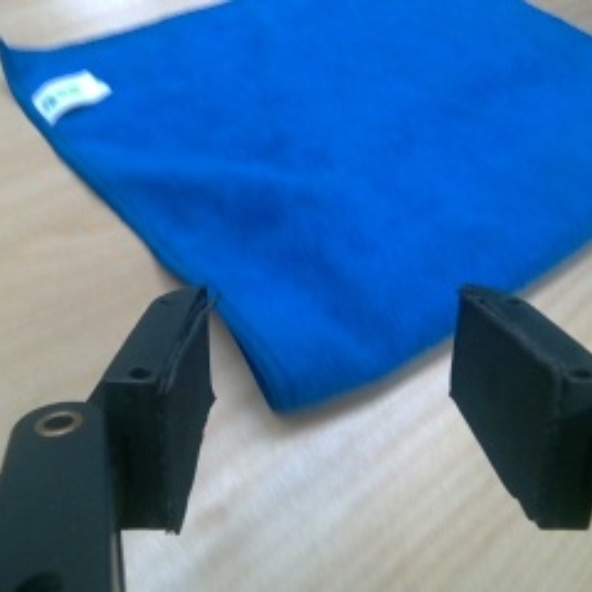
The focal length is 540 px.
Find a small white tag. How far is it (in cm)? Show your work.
Position in the image: (70, 92)
Edges: (37, 109), (96, 79)
Apparent size = √((96 - 37)² + (109 - 79)²) = 66 px
Physical size ≈ 3.3 cm
Distance from the camera = focal length · physical size / apparent size = 540 · 3.3 / 66 = 27.0 cm
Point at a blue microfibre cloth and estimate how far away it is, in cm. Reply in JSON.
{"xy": [353, 154], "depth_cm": 24.2}
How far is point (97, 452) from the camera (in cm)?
6.2
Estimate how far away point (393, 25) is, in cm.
30.9
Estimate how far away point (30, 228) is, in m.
0.21
